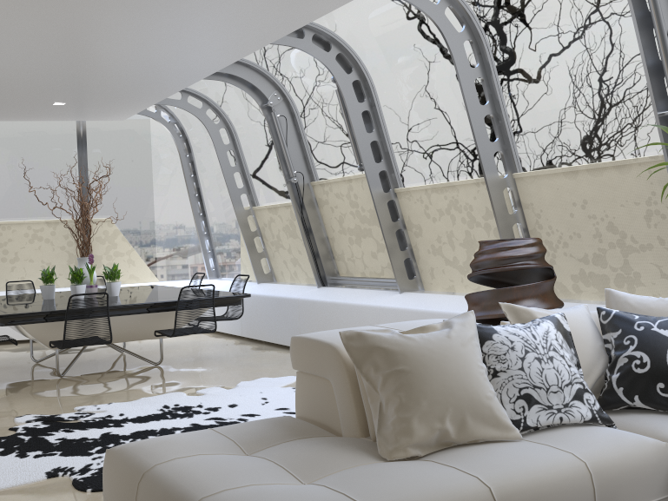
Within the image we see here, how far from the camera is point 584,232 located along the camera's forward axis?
5753mm

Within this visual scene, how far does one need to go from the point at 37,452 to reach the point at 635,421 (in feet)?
11.6

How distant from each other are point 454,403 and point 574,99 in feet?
10.8

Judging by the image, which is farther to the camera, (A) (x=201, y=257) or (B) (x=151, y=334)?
(A) (x=201, y=257)

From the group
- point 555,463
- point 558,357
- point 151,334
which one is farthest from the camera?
point 151,334

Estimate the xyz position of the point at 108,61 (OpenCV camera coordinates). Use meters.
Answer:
(-1.95, -1.63, 6.53)

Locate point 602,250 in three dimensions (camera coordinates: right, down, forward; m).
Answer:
(1.94, 0.00, 5.68)

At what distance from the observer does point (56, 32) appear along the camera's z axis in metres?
5.57

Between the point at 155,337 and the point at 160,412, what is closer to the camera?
the point at 160,412

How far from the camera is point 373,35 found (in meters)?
6.78

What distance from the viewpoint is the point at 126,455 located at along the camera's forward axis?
3.07 meters

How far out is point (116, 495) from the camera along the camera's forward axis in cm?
301

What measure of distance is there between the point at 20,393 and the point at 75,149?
15.7 ft

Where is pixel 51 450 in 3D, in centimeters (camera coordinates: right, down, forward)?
(-181, 128, 488)

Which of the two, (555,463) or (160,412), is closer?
(555,463)

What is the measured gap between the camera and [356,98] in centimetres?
724

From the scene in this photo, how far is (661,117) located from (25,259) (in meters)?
8.94

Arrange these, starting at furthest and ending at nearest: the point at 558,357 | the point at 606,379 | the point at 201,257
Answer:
the point at 201,257, the point at 606,379, the point at 558,357

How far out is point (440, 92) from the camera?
21.5 feet

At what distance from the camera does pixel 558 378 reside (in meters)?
3.20

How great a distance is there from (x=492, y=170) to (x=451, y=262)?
1.29 meters

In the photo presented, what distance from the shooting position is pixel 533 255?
509 centimetres

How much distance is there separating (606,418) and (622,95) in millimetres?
2737
